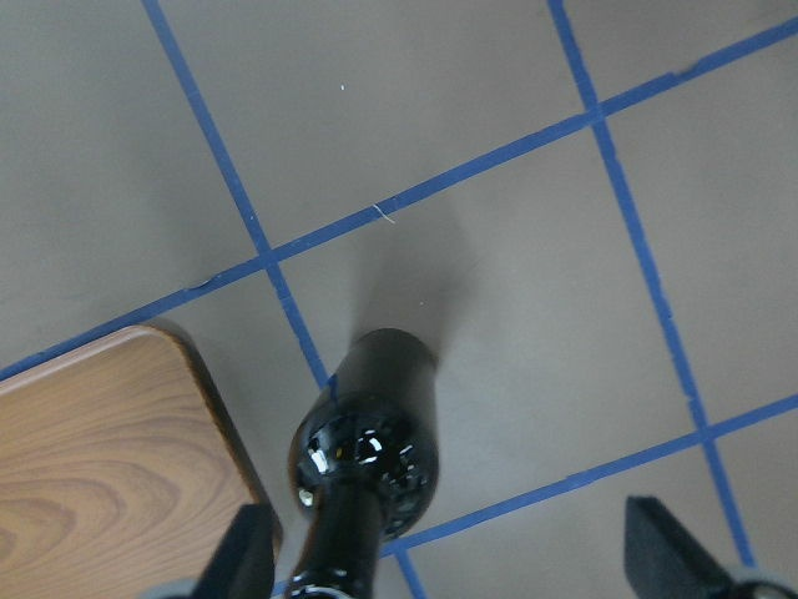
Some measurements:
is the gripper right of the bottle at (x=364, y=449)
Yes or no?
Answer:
yes
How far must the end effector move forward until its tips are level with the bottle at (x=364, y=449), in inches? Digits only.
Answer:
3.6
